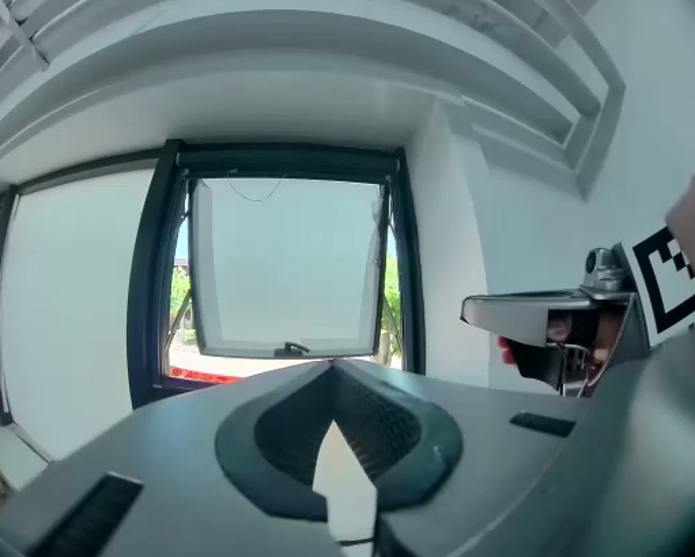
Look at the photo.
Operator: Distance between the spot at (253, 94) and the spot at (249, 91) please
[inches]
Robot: ~0.6 inches
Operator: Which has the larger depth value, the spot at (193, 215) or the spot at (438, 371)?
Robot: the spot at (193, 215)
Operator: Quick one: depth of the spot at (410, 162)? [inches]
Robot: ~27.3 inches
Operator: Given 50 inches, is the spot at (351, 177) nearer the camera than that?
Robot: yes
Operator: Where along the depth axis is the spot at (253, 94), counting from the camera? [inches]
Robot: ~17.1 inches
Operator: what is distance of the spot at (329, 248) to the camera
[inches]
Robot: ~33.0 inches
